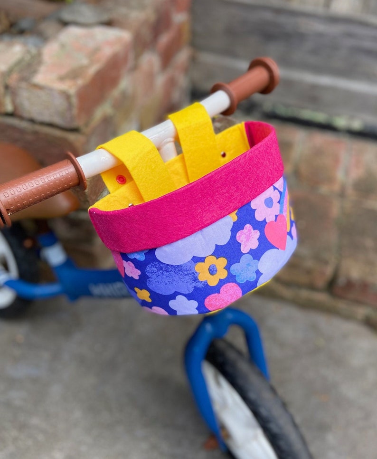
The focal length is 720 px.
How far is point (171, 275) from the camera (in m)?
0.728
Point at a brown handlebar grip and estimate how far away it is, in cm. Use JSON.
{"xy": [250, 82], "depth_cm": 82.1}
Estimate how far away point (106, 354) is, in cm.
122.3
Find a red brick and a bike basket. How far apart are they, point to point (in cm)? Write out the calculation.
Red brick: at (72, 76), depth ≈ 99.3 cm
Bike basket: at (196, 215), depth ≈ 69.5 cm
Difference in the image plane ≈ 26.0 cm
Depth difference = 99.3 - 69.5 = 29.8 cm
Total distance = √(difference in the image plane² + depth difference²) = √(26.0² + 29.8²) = 39.5 cm
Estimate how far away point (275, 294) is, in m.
1.319
